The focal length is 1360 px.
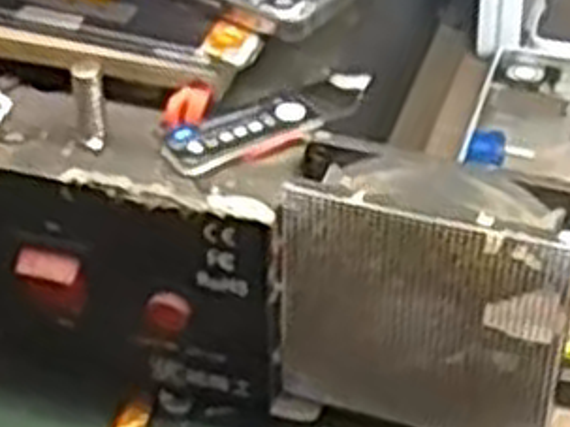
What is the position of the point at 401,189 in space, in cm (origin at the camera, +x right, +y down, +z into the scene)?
(3.2, -0.7, 36.9)

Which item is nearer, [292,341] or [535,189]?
[535,189]

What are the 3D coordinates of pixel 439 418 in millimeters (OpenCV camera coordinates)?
(46, 60, 405)

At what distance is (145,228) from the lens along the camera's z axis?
377mm

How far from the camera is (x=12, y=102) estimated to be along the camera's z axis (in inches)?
15.72

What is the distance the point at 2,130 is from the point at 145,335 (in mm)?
73

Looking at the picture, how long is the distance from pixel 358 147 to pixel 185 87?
0.052 meters

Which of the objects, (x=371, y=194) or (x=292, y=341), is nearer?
(x=371, y=194)

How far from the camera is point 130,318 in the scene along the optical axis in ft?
1.320

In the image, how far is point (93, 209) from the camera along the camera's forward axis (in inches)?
15.08

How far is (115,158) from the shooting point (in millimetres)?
383

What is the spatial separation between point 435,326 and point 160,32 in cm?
11.5

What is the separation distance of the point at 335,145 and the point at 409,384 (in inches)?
2.96

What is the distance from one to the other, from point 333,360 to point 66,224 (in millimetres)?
89

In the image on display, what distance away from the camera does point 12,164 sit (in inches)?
15.04

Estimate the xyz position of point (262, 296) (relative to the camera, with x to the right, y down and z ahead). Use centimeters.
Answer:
(-0.6, 2.3, 38.4)

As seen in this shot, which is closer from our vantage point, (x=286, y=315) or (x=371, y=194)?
(x=371, y=194)

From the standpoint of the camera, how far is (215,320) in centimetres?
39.3

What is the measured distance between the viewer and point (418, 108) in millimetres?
526

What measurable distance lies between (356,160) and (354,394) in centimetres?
7.5

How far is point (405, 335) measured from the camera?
15.41 inches
